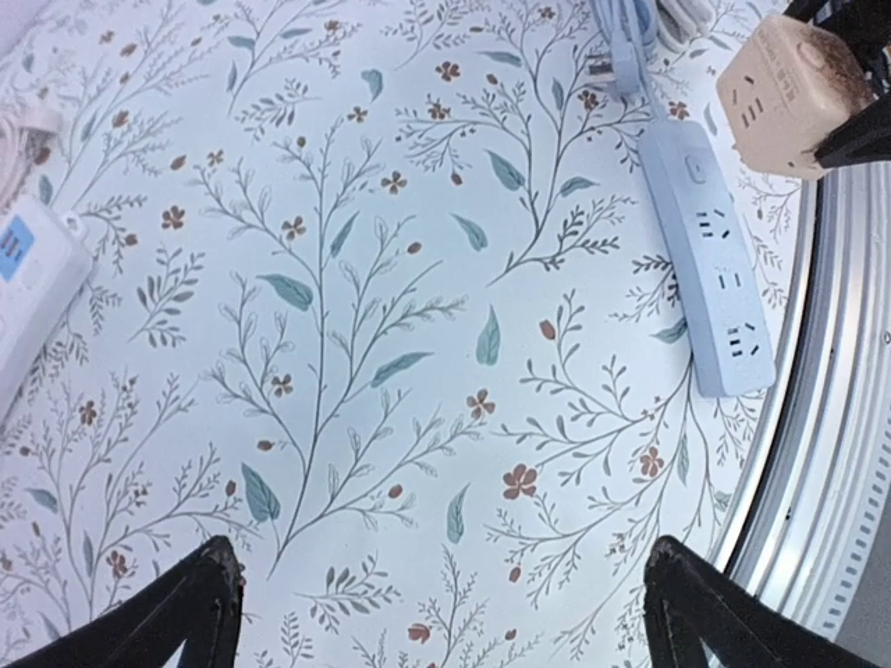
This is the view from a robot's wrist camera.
- Is it a move to the right to line the TCP up with the white power strip at (45, 258)? Return JSON.
- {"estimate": false}
- Is it a move to the right to line the TCP up with the beige cube plug adapter? Return JSON.
- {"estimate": true}
- how much further does the gripper need to advance to be level with the white power strip at (45, 258)
Give it in inches. Return JSON.
- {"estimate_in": 5.7}
- Project the fingertip-to-beige cube plug adapter vector onto the approach axis: how long is it? Give it in inches. Return JSON.
- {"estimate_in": 4.1}
- wrist camera: gripper needs up or down to point at the beige cube plug adapter? Return JSON.
- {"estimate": "up"}
